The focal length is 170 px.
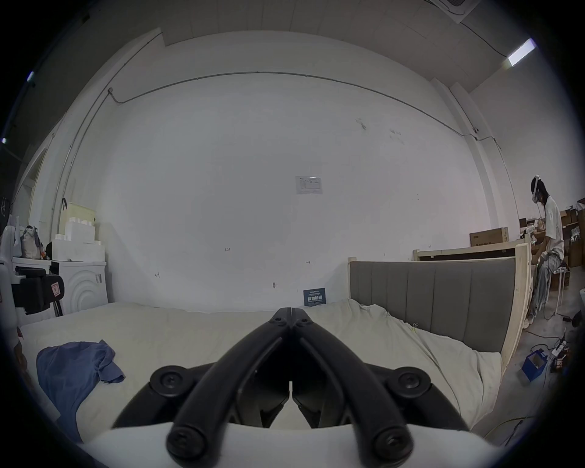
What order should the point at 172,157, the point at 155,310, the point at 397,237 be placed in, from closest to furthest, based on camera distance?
the point at 155,310 → the point at 172,157 → the point at 397,237

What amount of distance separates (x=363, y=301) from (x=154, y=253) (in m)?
1.626

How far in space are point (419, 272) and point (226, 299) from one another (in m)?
1.228

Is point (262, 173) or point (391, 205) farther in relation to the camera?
point (391, 205)

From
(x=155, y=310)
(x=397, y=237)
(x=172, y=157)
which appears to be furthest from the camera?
(x=397, y=237)

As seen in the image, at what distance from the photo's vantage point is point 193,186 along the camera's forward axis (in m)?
1.253

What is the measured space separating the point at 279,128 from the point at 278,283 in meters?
1.397

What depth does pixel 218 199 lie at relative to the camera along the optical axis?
50.23 inches

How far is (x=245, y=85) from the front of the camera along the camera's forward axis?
148.4cm

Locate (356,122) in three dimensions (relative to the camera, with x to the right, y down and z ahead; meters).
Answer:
(0.733, -1.292, 1.639)

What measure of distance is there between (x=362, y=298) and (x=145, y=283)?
1689 mm

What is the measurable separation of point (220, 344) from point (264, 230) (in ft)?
2.850

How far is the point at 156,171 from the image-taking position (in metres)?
1.204

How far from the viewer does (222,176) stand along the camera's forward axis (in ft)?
4.279

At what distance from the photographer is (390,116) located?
179.2 cm

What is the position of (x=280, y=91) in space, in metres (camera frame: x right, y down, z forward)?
(-0.137, -1.631, 1.540)

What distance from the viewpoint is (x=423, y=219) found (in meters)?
1.613

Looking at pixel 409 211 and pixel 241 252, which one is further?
pixel 409 211

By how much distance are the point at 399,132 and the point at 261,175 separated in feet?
6.394

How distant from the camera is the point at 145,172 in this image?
118.3 cm

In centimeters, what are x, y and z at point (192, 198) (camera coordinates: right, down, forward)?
(-81.4, -28.9, 123.9)

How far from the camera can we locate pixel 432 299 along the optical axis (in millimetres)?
482

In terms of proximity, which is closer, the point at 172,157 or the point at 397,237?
the point at 172,157
